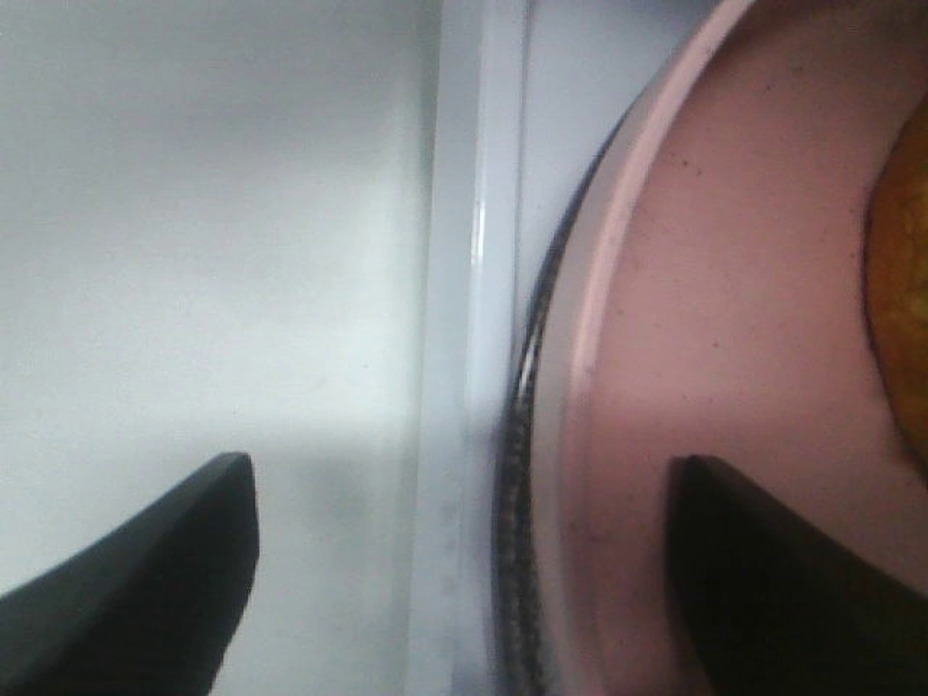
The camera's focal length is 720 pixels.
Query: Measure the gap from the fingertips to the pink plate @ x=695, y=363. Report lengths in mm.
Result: about 45mm
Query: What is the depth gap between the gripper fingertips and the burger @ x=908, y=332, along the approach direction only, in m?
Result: about 0.014m
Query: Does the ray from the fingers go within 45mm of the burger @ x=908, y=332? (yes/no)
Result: no
